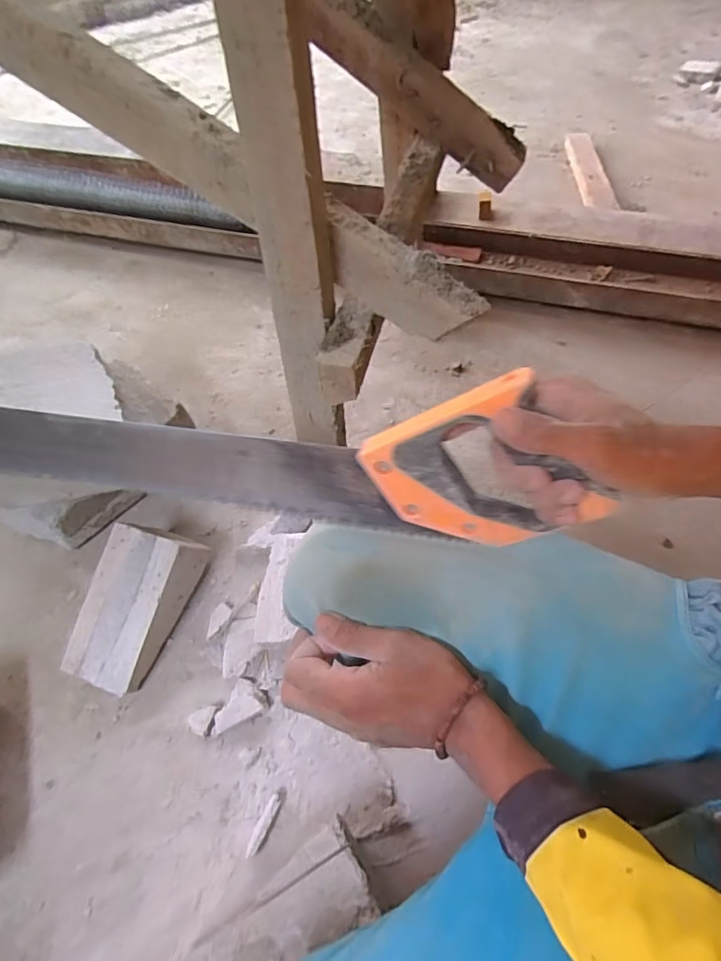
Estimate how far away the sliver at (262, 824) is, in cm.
59.9
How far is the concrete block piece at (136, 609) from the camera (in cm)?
70.7
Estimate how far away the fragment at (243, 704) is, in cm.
66.9
